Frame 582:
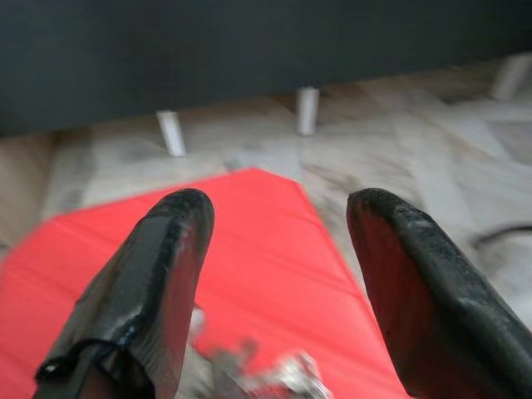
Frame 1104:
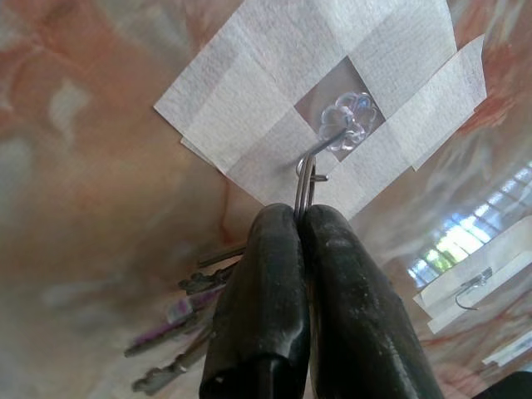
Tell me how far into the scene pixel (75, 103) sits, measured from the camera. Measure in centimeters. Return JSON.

{"estimate_cm": 8.8}

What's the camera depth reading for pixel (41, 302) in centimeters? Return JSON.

{"estimate_cm": 12.1}

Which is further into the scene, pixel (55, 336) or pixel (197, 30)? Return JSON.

{"estimate": "pixel (55, 336)"}

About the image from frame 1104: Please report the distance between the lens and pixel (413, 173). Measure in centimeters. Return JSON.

{"estimate_cm": 14.7}

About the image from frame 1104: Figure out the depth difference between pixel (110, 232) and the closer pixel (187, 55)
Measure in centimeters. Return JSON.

{"estimate_cm": 2.4}

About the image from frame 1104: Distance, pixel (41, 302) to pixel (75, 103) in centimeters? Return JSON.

{"estimate_cm": 7.8}

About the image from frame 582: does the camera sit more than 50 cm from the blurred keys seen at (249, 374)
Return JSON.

{"estimate": false}

